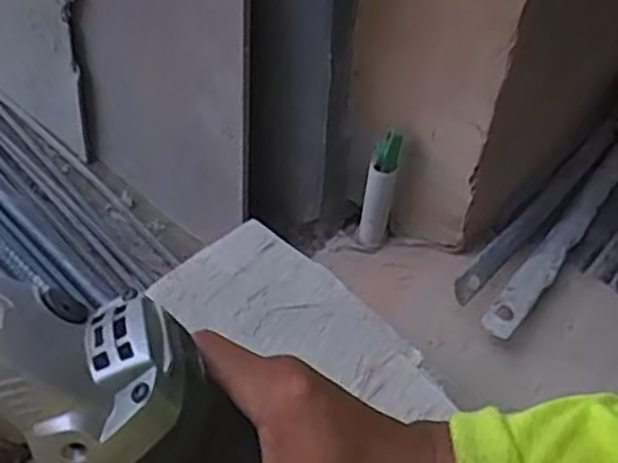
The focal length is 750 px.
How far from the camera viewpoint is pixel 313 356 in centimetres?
63.4

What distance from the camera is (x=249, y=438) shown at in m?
0.303

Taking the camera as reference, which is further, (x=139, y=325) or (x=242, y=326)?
(x=242, y=326)

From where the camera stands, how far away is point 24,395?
0.794 feet

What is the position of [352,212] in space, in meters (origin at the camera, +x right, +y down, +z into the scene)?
(0.045, -0.020, 0.780)

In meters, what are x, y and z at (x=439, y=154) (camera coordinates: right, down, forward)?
(0.113, -0.067, 0.655)

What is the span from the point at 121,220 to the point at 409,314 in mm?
349

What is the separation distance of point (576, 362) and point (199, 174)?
406mm

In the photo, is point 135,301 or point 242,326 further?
point 242,326

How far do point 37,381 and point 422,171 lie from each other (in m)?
0.492

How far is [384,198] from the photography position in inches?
27.79

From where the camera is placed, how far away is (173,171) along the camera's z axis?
0.799 metres

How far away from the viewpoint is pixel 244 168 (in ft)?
2.340

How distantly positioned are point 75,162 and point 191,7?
34.0 centimetres

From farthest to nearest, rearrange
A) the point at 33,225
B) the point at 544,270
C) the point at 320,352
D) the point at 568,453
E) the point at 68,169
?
the point at 68,169 > the point at 33,225 > the point at 544,270 > the point at 320,352 > the point at 568,453

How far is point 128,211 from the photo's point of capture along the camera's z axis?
33.96 inches

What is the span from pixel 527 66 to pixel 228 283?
513 millimetres

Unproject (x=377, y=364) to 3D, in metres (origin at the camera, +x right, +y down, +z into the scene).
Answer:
(0.056, 0.108, 0.616)

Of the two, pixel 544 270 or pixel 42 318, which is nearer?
pixel 42 318

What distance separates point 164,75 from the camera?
0.717 metres

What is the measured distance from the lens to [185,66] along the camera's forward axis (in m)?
0.691

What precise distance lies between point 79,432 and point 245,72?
1.444 feet

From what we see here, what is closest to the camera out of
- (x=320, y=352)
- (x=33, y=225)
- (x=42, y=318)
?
(x=42, y=318)
